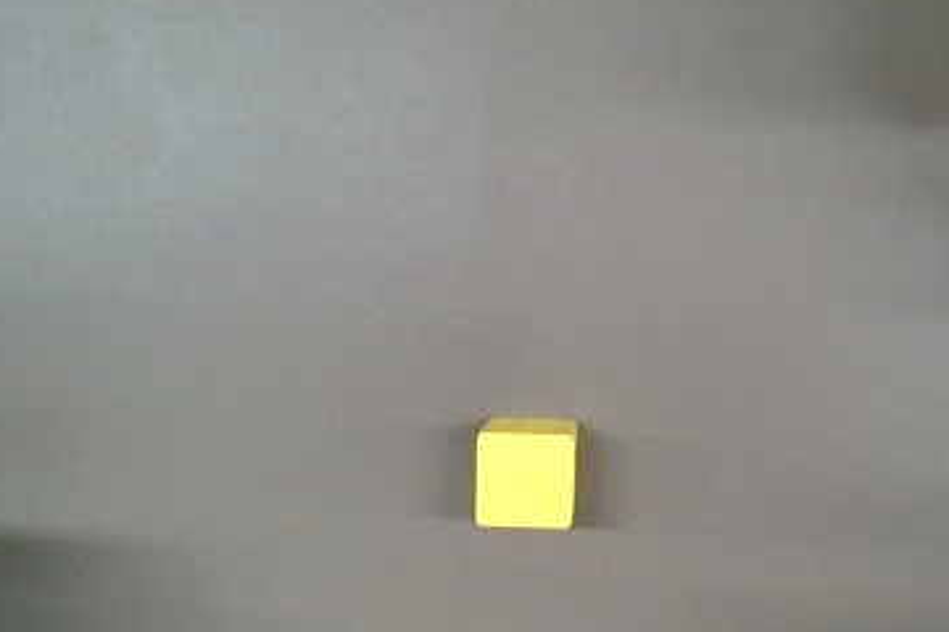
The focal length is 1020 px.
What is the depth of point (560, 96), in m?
0.544
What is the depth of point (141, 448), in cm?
57.8
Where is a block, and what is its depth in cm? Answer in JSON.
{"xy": [528, 475], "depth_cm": 51.8}
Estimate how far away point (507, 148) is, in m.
0.549
